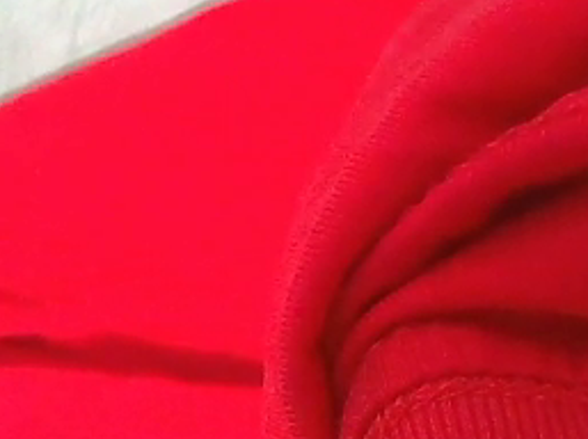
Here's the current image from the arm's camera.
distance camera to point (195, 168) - 30.8 cm.
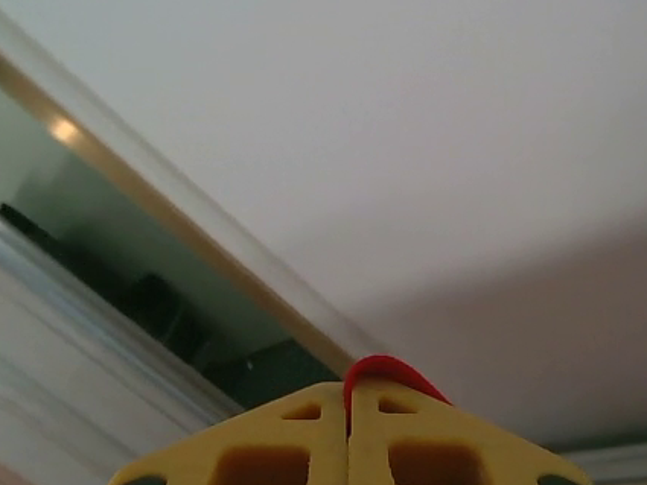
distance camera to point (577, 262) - 61.0 cm.
